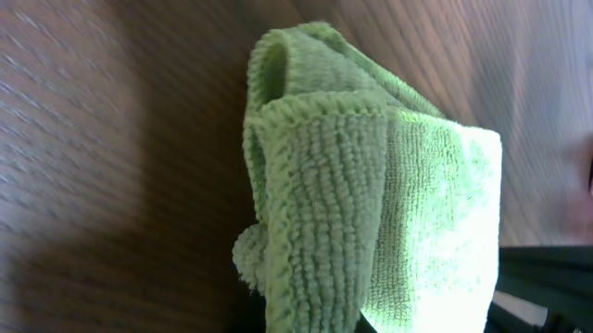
Question: Has the spot at pixel (x=223, y=231) got more than 6 cm of space between it and the camera?
Options: No | Yes
Answer: Yes

Question: Report the depth value at the spot at pixel (x=430, y=166).
Options: 11.3 cm | 44.6 cm | 22.5 cm | 88.6 cm
Answer: 11.3 cm

Question: Depth estimate for the spot at pixel (x=436, y=178), please.
Options: 22.9 cm | 11.6 cm
Answer: 11.6 cm

Question: Estimate how far the spot at pixel (x=59, y=84) lies from the spot at pixel (x=372, y=211) in the physical scene.
Options: 17.1 cm | 7.9 cm
Answer: 7.9 cm

Question: What's the distance to the spot at pixel (x=372, y=211) from the camera position?
Options: 18.2 cm | 7.4 cm | 4.7 cm | 11.6 cm
Answer: 7.4 cm

